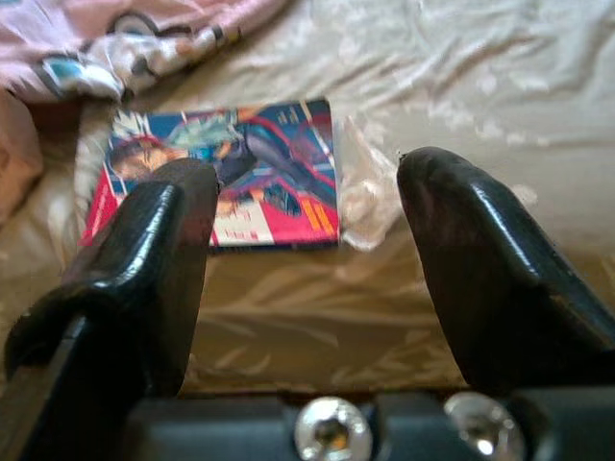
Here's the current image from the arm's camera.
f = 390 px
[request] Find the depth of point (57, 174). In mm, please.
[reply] 345 mm
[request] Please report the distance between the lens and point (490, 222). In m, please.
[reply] 0.062 m
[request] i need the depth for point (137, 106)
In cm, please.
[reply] 38.4 cm
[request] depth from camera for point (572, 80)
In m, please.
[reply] 0.388 m
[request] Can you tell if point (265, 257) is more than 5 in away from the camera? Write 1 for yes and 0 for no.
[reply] 1
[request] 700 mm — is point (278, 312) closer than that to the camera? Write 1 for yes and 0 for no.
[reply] 1
